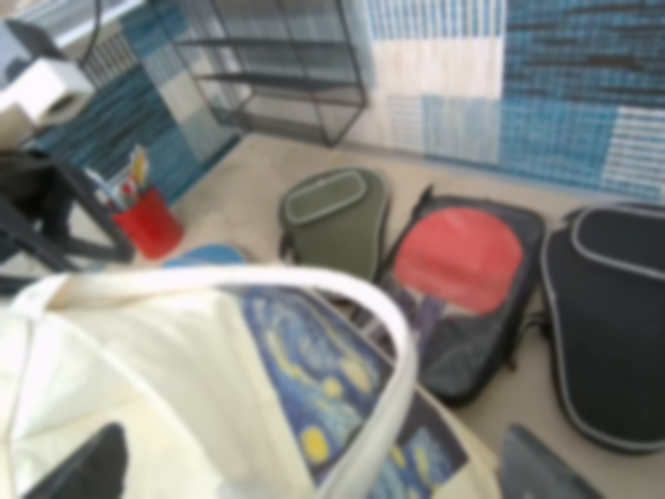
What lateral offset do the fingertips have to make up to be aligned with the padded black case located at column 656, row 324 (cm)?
right 33.5 cm
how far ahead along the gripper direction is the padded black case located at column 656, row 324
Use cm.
about 23.8 cm
